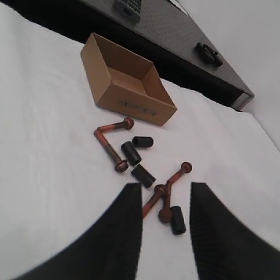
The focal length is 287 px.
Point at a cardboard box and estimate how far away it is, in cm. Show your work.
Position in the image: (128, 104)
Opposite edges: (83, 62), (176, 110)
Size in the image = sqrt((176 - 83)^2 + (110 - 62)^2) = 105 px
True size ≈ 19.0 cm
Distance = focal length * true size / size in the image = 287 * 19.0 / 105 = 51.9 cm
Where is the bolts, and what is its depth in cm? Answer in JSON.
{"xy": [108, 147], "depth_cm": 39.9}
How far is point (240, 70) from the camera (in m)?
1.12
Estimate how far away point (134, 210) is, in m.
0.10
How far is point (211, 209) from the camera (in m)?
0.09
